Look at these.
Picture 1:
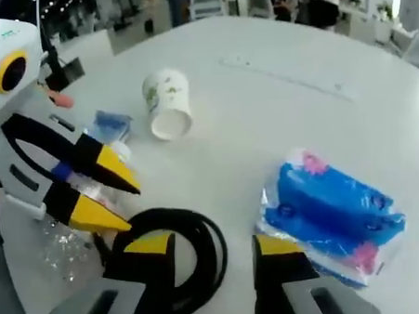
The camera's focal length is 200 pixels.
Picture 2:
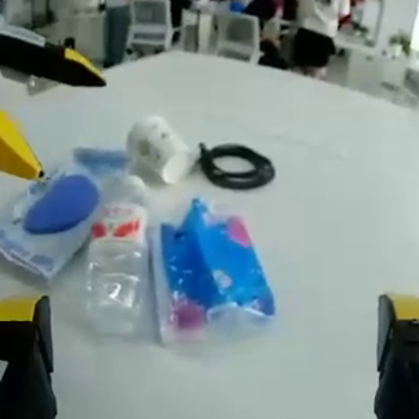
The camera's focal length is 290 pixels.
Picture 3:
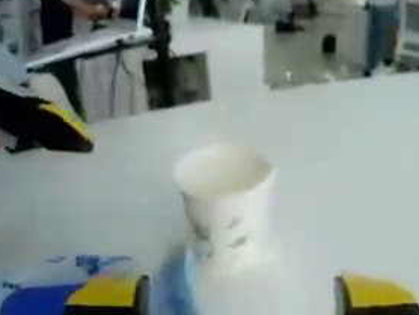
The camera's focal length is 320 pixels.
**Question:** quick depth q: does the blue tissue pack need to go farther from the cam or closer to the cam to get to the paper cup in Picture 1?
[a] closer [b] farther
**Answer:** b

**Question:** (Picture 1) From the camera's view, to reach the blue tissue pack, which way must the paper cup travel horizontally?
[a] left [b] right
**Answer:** b

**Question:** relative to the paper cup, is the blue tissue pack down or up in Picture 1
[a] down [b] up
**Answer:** a

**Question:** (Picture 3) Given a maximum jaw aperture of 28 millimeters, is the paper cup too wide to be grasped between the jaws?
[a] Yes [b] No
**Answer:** a

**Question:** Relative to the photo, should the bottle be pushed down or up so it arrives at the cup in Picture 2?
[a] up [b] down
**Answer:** a

